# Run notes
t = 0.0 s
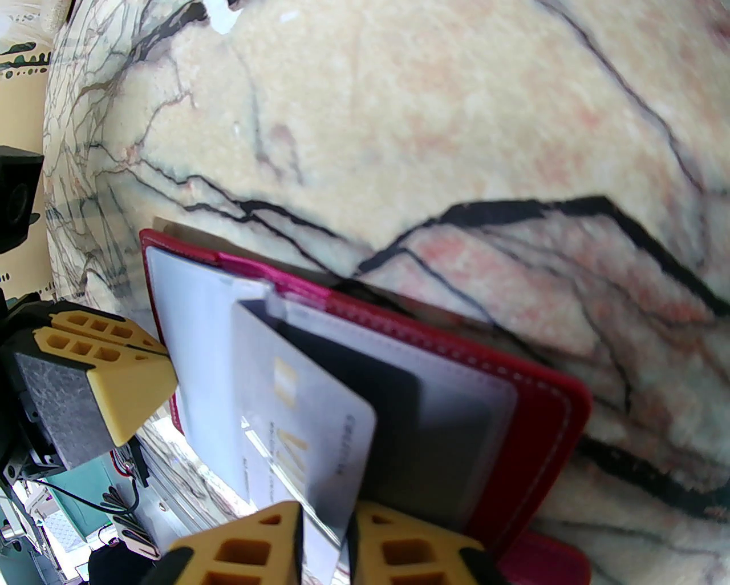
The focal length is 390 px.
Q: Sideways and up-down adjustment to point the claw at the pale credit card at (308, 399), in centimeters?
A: Approximately 0.7 centimetres to the left and 2.7 centimetres up.
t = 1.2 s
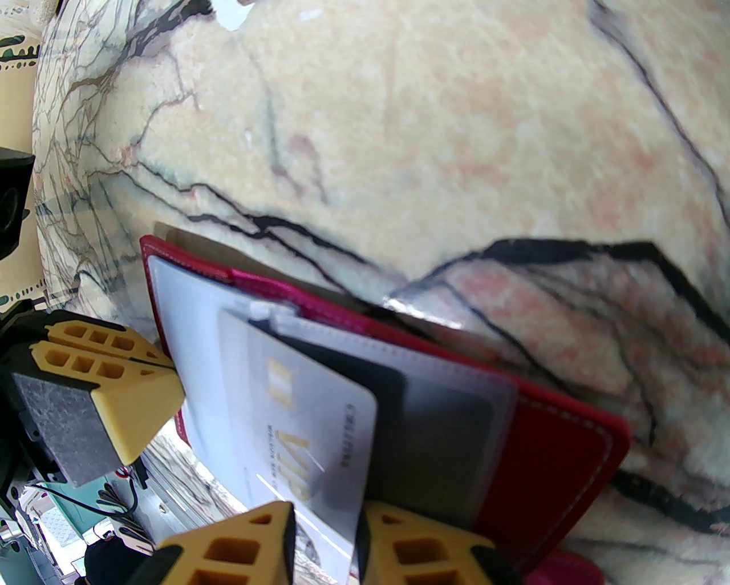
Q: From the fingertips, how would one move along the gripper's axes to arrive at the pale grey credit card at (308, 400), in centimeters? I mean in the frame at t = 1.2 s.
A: Shift 0.7 centimetres to the left, 2.6 centimetres up and 0.6 centimetres forward.
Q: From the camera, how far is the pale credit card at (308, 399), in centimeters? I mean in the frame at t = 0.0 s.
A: I'd estimate 8.2 centimetres.
